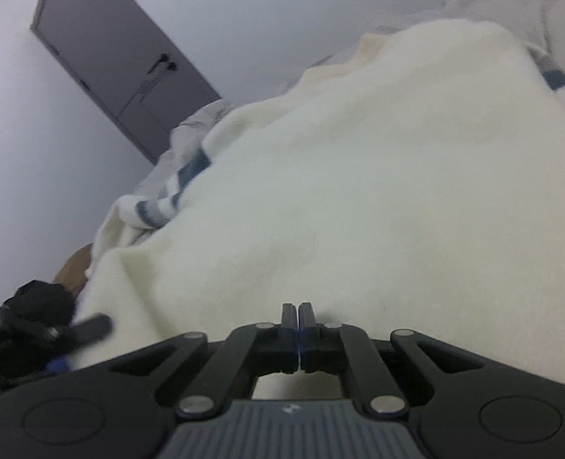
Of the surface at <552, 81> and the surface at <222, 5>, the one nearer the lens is the surface at <552, 81>.
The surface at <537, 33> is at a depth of 208 mm.
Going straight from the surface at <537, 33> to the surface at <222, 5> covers 1181 mm.
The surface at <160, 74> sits 1495 mm from the camera.
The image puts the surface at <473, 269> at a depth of 137 mm.
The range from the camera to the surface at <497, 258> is 131 mm.
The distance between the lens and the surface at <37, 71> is 1653 mm.
